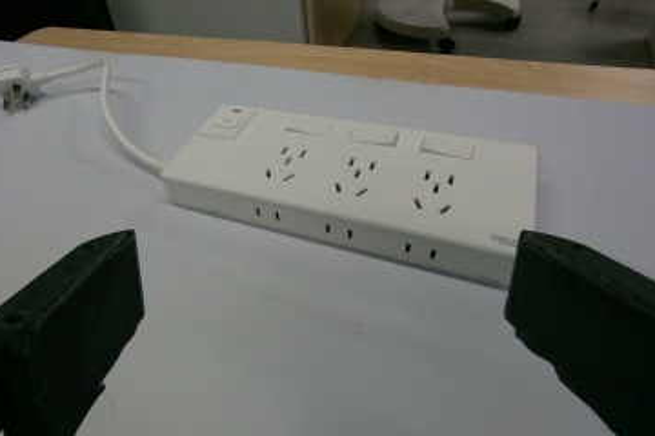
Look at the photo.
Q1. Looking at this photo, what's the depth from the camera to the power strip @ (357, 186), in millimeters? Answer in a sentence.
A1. The power strip @ (357, 186) sits 222mm from the camera.

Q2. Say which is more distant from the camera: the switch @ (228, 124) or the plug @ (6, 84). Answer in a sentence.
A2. Of the switch @ (228, 124) and the plug @ (6, 84), the more remote from the camera is the plug.

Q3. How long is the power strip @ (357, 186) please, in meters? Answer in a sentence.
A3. At full length, the power strip @ (357, 186) measures close to 0.209m.

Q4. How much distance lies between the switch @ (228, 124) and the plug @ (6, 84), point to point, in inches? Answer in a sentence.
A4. Measured in 3D, the distance from the switch @ (228, 124) to the plug @ (6, 84) is 10.1in.

